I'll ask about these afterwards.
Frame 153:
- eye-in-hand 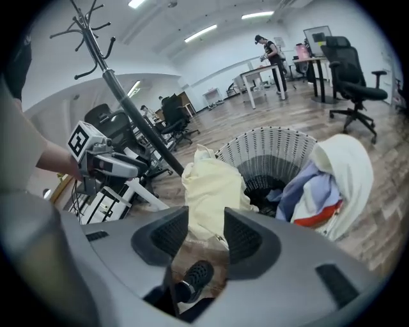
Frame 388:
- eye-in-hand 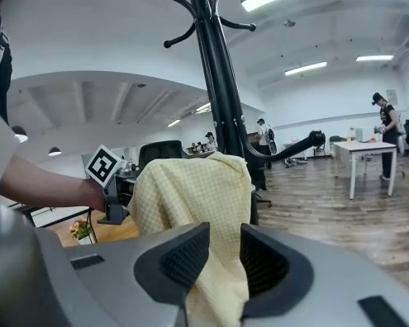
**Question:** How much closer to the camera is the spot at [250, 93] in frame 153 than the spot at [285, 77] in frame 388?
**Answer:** 177.6 cm

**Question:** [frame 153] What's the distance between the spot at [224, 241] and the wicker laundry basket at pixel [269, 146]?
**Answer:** 41.7 cm

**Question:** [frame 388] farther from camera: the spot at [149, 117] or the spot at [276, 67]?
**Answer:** The spot at [149, 117]

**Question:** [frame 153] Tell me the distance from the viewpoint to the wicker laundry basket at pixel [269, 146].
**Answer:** 39.4 cm

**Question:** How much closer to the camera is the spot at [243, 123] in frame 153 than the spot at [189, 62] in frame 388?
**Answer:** 40.4 cm

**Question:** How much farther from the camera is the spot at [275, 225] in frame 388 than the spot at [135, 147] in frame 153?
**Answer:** 30.9 cm

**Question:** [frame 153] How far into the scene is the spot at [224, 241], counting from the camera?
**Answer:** 15.5 cm

